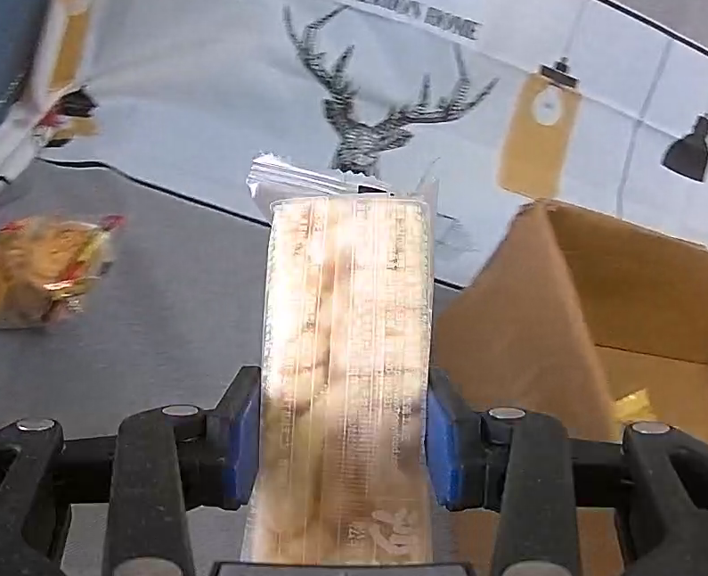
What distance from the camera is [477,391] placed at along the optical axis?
1.163ft

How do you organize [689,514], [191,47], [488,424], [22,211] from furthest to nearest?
[191,47] → [22,211] → [488,424] → [689,514]

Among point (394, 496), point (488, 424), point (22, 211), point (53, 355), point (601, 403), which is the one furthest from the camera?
point (22, 211)

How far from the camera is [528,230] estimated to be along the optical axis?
0.343 metres

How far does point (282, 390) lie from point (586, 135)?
1.703 feet

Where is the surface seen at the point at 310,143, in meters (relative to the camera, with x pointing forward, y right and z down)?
(0.523, -0.035, -0.116)

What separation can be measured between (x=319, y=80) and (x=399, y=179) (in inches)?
4.10

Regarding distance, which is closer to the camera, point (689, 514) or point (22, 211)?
point (689, 514)

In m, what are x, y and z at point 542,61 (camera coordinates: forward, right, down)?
(0.547, 0.168, -0.197)

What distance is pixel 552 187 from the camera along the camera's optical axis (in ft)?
1.898

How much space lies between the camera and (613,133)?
1.904 ft

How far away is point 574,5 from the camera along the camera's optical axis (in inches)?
20.78

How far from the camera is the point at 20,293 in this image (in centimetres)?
28.2

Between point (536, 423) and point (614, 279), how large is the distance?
33.1 cm

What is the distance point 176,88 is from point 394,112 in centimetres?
18.1

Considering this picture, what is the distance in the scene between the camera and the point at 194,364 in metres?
0.349

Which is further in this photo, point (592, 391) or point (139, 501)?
point (592, 391)

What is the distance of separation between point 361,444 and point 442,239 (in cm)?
39.3

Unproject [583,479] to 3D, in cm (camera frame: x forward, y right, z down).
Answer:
(9.7, 3.6, 3.0)

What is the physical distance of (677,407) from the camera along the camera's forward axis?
1.444 feet

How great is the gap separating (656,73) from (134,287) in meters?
0.500

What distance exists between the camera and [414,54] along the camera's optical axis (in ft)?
1.723

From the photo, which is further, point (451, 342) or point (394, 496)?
point (451, 342)
